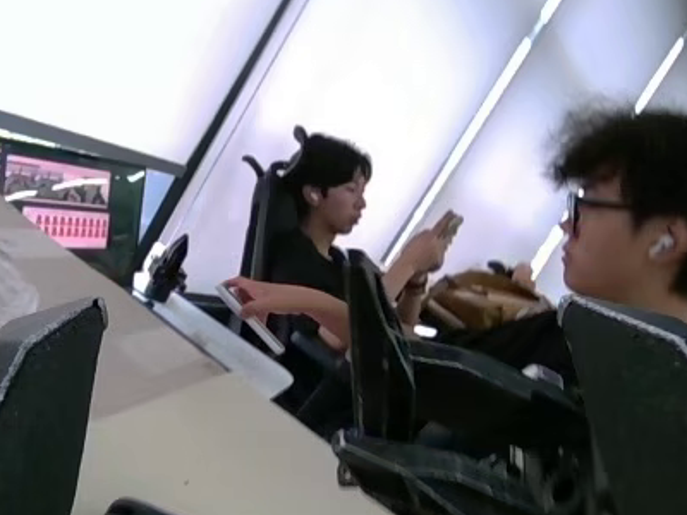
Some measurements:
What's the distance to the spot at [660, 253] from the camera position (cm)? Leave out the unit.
83.0

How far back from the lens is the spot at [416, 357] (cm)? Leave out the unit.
20.8

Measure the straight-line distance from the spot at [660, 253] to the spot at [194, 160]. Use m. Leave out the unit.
0.961

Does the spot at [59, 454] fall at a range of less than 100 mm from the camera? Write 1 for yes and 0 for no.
1

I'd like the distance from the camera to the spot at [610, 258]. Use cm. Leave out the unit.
85.0

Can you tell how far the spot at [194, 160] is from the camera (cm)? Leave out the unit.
146.1

